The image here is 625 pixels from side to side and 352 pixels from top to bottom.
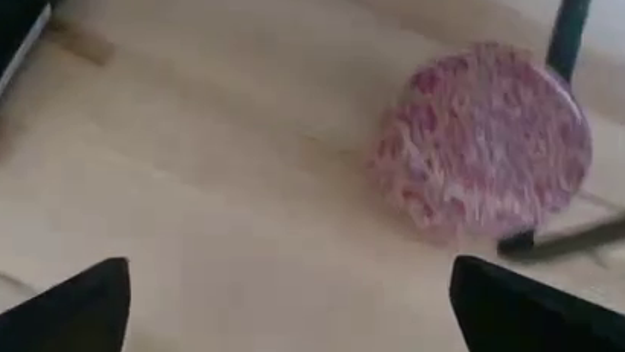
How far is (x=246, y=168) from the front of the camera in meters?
0.177

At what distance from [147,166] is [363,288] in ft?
0.284

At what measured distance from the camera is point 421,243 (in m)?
0.179

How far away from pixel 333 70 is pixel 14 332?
0.514 feet

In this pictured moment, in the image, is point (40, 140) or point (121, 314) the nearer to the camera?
point (121, 314)

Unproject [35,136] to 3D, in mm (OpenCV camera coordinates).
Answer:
(-100, -14, 167)

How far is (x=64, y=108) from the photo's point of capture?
0.173 meters

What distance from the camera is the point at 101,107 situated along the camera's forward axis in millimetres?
176

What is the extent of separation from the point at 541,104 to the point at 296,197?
0.081 meters

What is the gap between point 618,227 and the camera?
0.197m

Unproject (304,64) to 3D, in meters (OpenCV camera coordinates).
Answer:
(-0.004, -0.043, 0.197)

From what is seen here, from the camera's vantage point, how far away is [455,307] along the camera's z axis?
11.1 centimetres

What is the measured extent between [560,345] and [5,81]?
0.176 metres

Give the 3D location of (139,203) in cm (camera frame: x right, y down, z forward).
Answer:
(-6.0, 0.9, 16.5)

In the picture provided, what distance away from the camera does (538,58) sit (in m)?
0.219

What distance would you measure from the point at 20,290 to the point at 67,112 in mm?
66

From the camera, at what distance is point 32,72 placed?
17.6 centimetres

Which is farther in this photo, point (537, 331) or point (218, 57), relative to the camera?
point (218, 57)

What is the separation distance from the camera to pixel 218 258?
6.45 inches

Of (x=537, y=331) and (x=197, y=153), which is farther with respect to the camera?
(x=197, y=153)

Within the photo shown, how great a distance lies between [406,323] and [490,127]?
69 millimetres
